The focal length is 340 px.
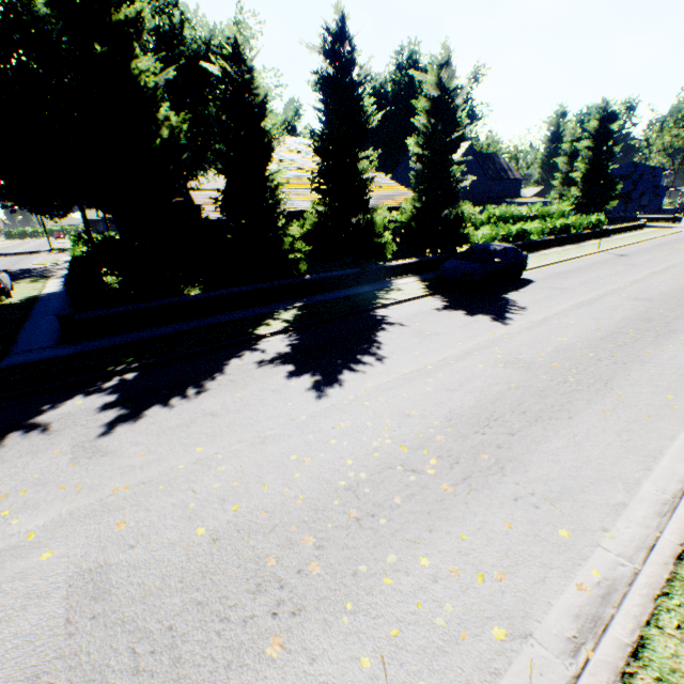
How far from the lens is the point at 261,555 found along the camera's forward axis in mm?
3572

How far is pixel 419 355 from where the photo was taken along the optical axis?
8.23 m

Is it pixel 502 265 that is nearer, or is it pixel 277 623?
pixel 277 623

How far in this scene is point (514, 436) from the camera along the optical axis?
5207 mm

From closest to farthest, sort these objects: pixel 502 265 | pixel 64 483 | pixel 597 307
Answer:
pixel 64 483
pixel 597 307
pixel 502 265

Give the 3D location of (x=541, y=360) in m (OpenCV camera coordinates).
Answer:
(4.45, 0.42, 7.64)

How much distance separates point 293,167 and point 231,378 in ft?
52.7

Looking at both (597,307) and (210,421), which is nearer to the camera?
(210,421)

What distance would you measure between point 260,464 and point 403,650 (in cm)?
279

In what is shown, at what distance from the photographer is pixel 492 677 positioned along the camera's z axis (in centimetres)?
258

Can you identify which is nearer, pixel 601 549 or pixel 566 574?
pixel 566 574

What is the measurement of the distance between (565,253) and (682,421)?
2049cm

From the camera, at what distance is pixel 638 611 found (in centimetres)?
283

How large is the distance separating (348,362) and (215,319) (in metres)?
5.94

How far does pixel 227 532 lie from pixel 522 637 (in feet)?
9.74

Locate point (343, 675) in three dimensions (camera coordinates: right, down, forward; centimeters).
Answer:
(1, 256, 262)

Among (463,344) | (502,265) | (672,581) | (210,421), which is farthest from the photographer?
(502,265)

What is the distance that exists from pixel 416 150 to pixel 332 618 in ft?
68.7

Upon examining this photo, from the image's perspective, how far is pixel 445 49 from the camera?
55.9 ft

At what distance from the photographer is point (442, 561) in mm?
3426

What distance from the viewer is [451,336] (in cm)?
935

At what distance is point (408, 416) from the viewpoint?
5.83 metres

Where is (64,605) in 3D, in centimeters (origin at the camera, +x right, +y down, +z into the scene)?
(-259, 246, 319)
